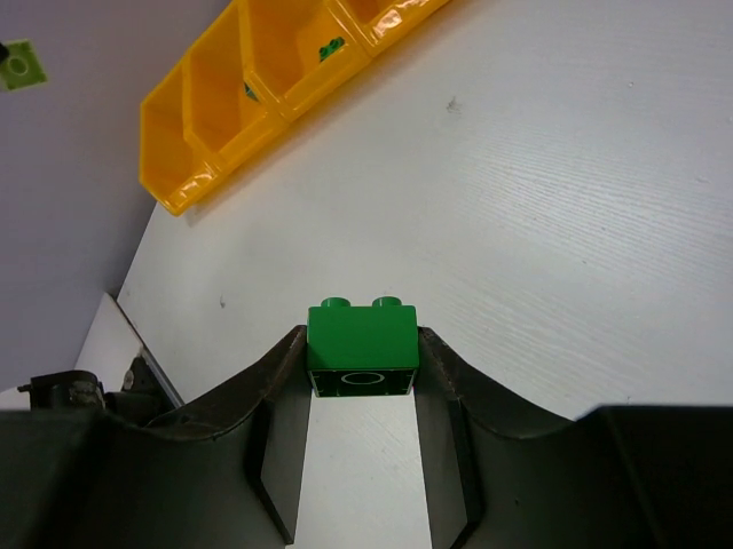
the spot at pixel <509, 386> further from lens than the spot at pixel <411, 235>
No.
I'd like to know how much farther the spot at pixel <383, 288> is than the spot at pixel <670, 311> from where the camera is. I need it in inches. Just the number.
5.5
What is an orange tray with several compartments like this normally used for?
It is normally used for holding and sorting small items.
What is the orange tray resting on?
a white table
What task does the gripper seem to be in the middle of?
picking up or moving a toy brick
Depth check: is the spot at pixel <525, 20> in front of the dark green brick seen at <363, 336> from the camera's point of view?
No.
